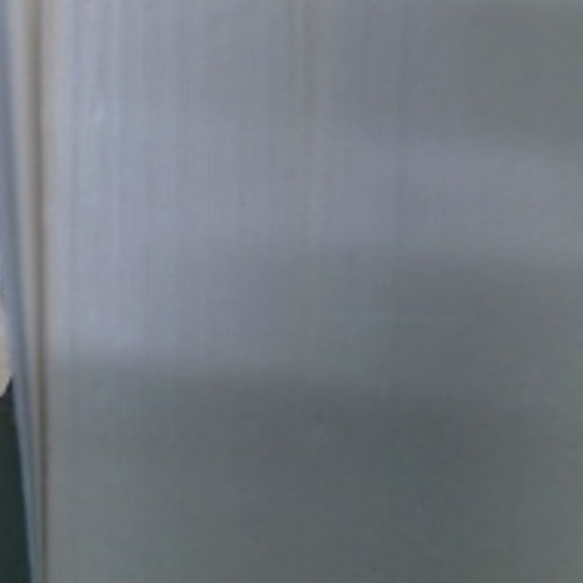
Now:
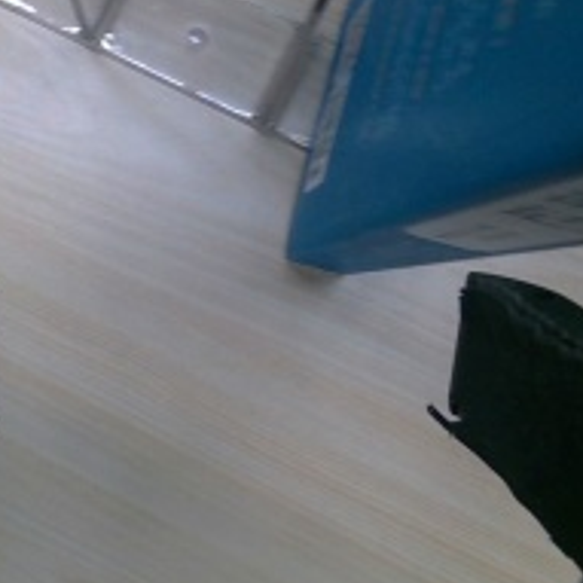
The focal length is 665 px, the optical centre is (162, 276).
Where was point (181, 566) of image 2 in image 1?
out of view
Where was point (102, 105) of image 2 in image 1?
out of view
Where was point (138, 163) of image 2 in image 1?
out of view
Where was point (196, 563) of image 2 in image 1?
out of view
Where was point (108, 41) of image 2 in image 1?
out of view
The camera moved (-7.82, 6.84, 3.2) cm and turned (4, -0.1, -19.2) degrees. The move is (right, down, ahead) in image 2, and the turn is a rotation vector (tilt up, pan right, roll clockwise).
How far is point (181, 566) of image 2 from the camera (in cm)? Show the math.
Match in image 1: out of view, so can't triangulate
Depth by eye ≈ 26.4 cm
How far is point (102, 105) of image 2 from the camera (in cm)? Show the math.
Match in image 1: out of view, so can't triangulate
Depth by eye ≈ 27.2 cm
